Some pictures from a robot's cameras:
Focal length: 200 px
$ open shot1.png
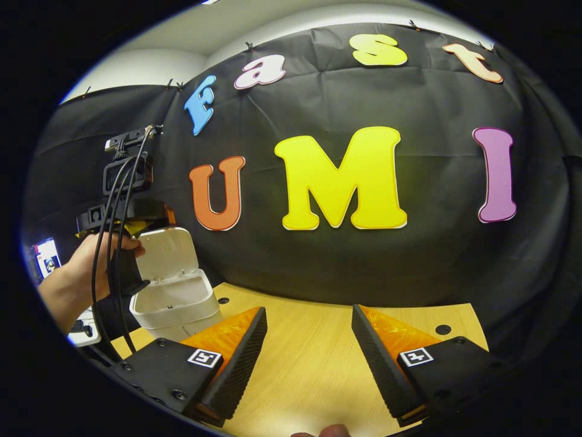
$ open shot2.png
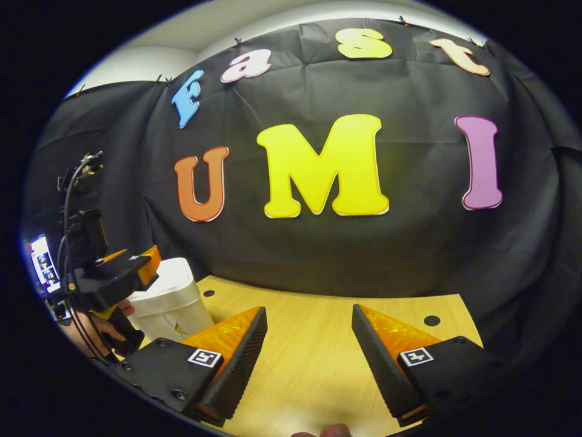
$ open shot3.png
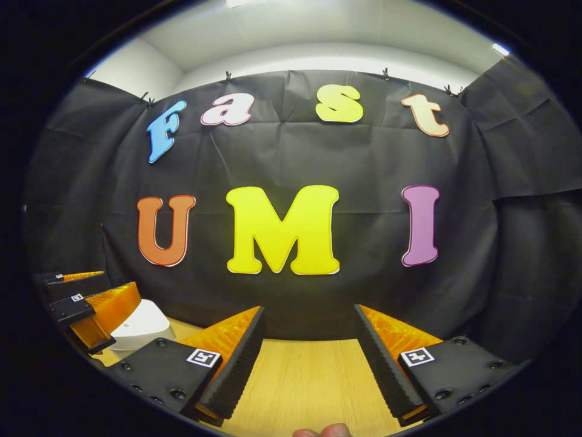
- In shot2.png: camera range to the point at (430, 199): 39.9 cm
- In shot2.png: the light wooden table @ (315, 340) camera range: 43.6 cm
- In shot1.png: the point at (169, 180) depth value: 85.1 cm
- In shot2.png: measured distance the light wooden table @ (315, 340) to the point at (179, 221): 75.5 cm
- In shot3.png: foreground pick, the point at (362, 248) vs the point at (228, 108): The point at (362, 248)
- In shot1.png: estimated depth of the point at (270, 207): 61.2 cm
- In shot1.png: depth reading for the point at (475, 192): 32.6 cm
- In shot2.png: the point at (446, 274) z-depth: 44.7 cm
